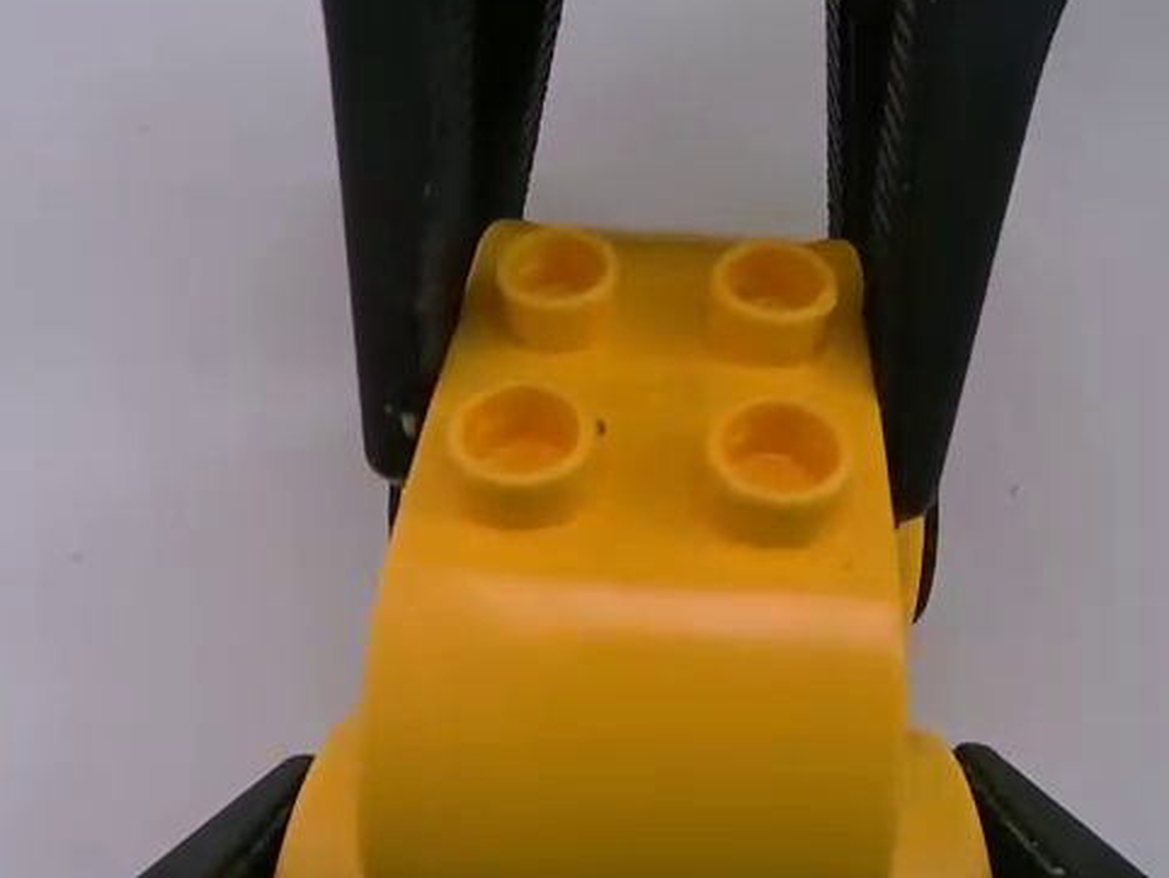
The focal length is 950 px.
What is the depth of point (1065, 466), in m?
0.140
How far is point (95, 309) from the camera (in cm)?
16.4
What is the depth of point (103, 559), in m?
0.130
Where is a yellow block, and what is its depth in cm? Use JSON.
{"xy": [634, 711], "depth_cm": 5.9}
